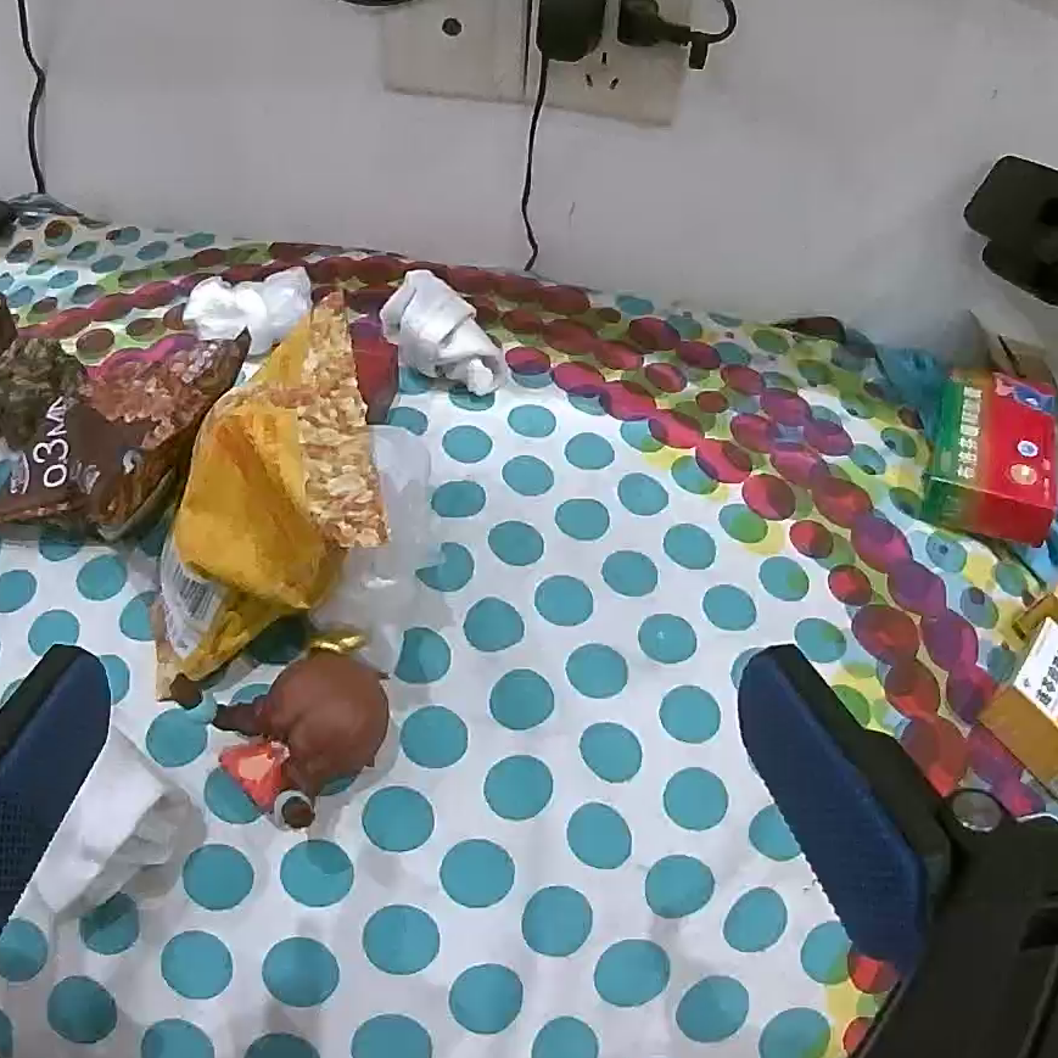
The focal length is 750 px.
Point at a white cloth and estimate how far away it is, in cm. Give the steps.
Position in the image: (437, 330)
Opposite edges: (393, 295), (498, 385)
Size in the image = √((498 − 393)² + (385 − 295)²) = 138 px
Actual size ≈ 7.1 cm
Distance = focal length × actual size ÷ size in the image = 750 × 7.1 ÷ 138 = 38.6 cm
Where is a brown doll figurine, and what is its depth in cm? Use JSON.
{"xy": [322, 710], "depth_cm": 22.3}
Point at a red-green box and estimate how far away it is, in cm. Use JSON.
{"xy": [991, 472], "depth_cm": 29.0}
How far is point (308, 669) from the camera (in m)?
0.235
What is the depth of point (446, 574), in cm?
30.3
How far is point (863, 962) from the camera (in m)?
0.174
